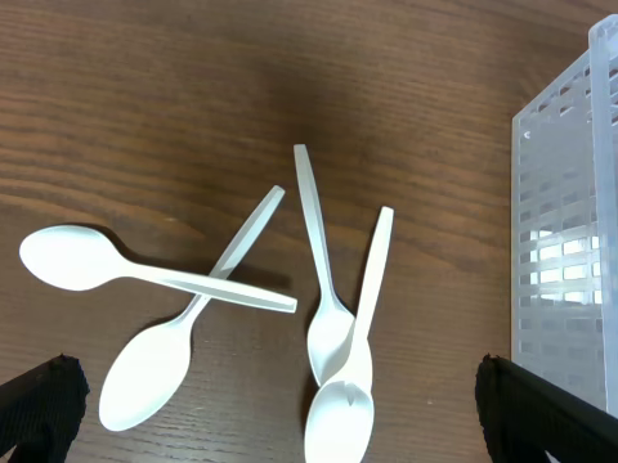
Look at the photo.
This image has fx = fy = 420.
Query: Is the distance from the camera to the spot at (439, 225) greater than the distance to the spot at (173, 439)?
Result: Yes
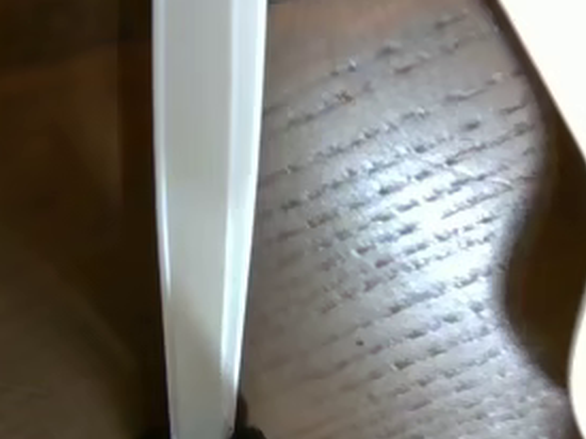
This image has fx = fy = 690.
Query: Is the distance from the camera to the spot at (54, 278) greater than the distance to the spot at (538, 374)?
Result: No
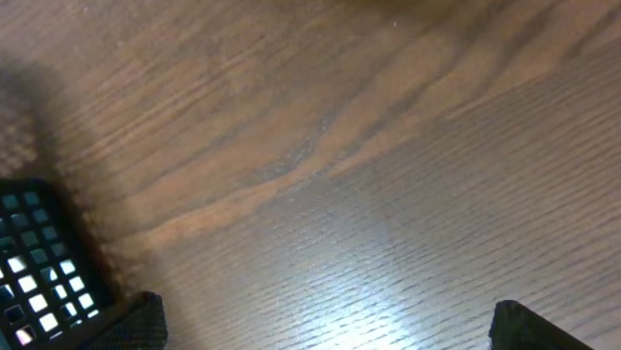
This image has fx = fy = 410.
Query: Is the distance from the camera to the spot at (587, 324) greater than the distance to the spot at (104, 305)?
Result: No
